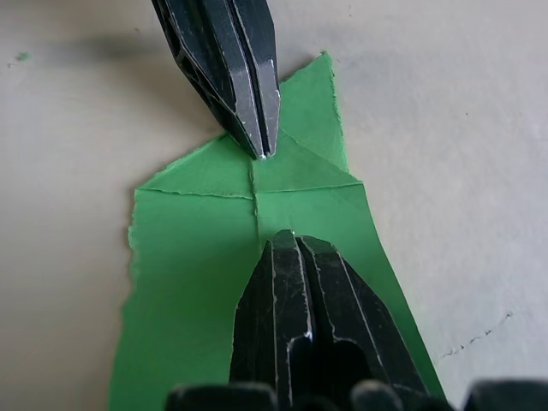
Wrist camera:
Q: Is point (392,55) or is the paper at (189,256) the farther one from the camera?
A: That's point (392,55).
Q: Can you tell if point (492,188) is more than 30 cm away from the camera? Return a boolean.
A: False
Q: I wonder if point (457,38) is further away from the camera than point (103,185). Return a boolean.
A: True
